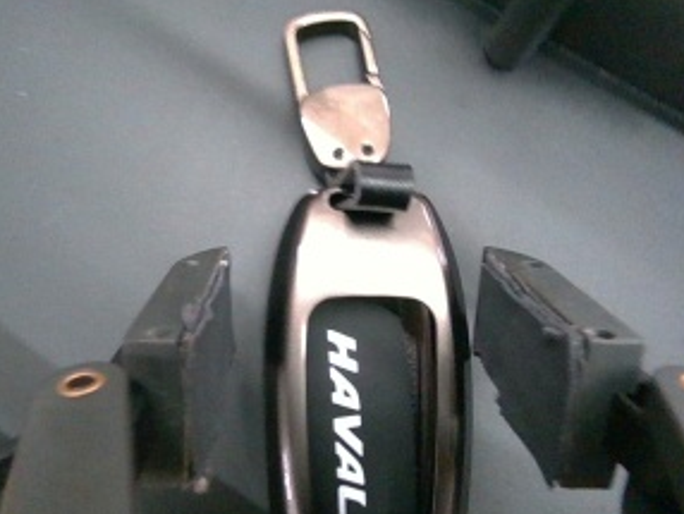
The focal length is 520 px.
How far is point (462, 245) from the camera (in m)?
0.12
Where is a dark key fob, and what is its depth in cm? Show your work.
Location: (369, 335)
Edges: (266, 366), (467, 366)
Apparent span = 467 − 266 = 201 px
Actual span ≈ 3.5 cm
Distance from the camera = focal length × actual span / apparent span = 520 × 3.5 / 201 = 9.1 cm
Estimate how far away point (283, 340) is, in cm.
9.0
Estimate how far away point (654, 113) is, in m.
0.13
